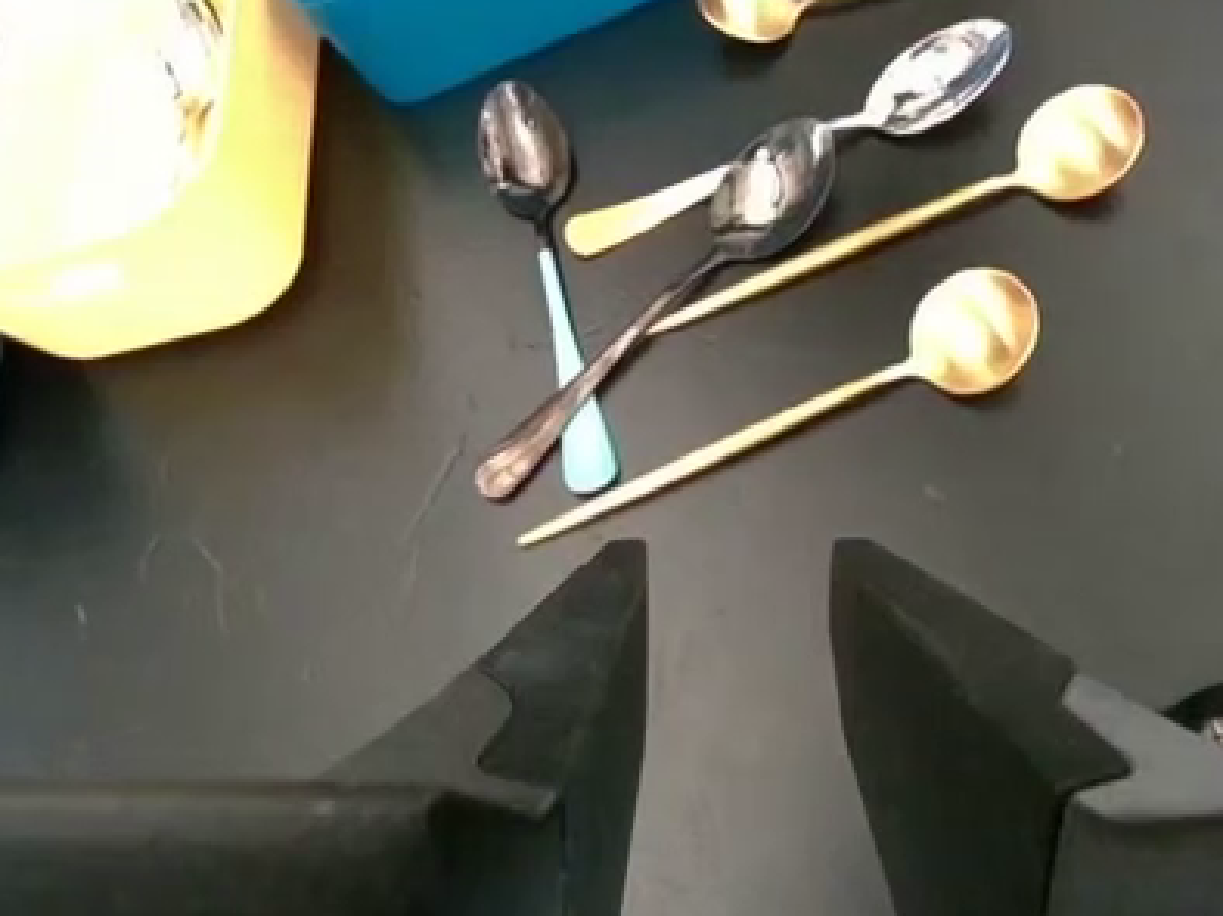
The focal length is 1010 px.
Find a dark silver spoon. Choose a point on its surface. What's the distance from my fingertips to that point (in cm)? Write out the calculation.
Where the fingertips would meet: at (735, 580), depth ≈ 11.0 cm
Dark silver spoon: at (768, 203), depth ≈ 33.9 cm
Ahead = object depth − fingertip depth = 33.9 − 11.0 = 22.9 cm
Right of the fingertips ≈ 3.2 cm
Down from the fingertips ≈ -8.7 cm
Straight-line distance = √(ahead² + right² + down²) = √(22.9² + 3.2² + (-8.7)²) = 24.7 cm
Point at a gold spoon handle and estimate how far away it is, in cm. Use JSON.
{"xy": [852, 392], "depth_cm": 31.9}
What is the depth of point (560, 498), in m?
0.330
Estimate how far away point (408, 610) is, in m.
0.325
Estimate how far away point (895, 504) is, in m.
0.302
